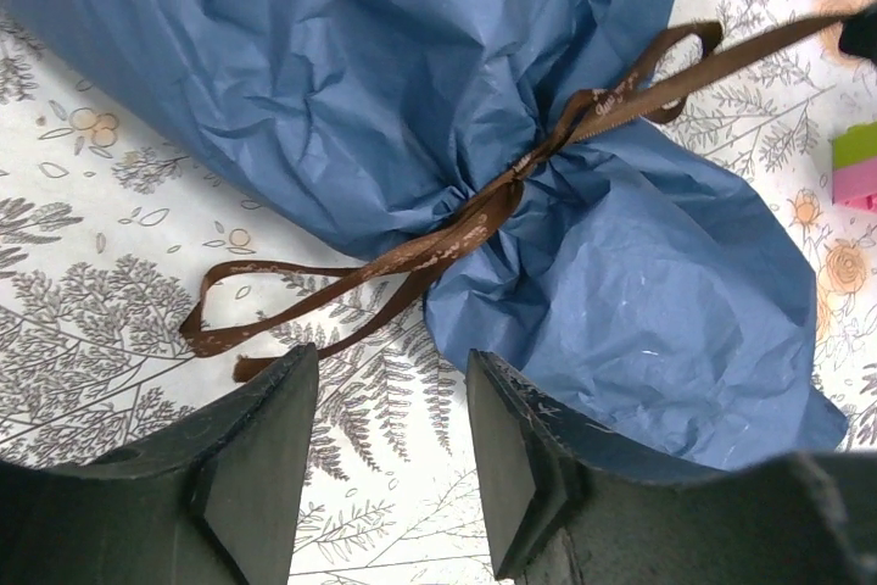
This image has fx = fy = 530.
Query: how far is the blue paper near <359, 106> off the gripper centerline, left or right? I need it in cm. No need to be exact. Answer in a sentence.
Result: The side offset from the fingertips to the blue paper near <359, 106> works out to 1 centimetre to the left.
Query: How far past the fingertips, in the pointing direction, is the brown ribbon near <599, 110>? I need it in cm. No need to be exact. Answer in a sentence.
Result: The along-axis distance from the fingertips to the brown ribbon near <599, 110> works out to 8 centimetres.
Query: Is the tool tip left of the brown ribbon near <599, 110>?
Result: yes
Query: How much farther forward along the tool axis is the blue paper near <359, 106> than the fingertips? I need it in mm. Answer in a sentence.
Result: For the fingertips to be even with the blue paper near <359, 106>, the arm must advance 68 millimetres.
